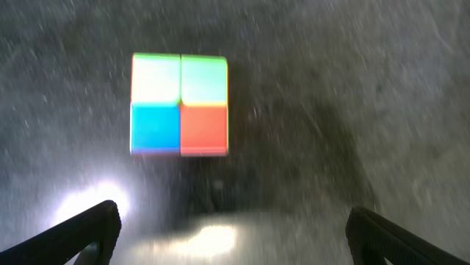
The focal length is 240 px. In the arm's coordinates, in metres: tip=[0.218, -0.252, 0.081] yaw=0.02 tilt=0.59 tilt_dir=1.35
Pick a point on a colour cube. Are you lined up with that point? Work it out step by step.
Colour cube: at (180, 85)
Spot straight below the gripper: (218, 185)
Error right in the image ≈ -0.026 m
Error up in the image ≈ 0.057 m
Image right, in the arm's axes = (cos(yaw), sin(yaw)) = (cos(0.02), sin(0.02)) = (1.000, 0.020)
Image up, in the arm's axes = (-sin(yaw), cos(yaw)) = (-0.020, 1.000)
Move = error right × image right + error up × image up = -0.026 × (1.000, 0.020) + 0.057 × (-0.020, 1.000) = (-0.027, 0.056) m
New position = tip + move = (0.218, -0.252) + (-0.027, 0.056) = (0.191, -0.196) m
Length of the move = √((-0.027)² + 0.056²) = 0.062 m
Lined up (within 0.02 m)? 0.062 ≥ 0.02, so no
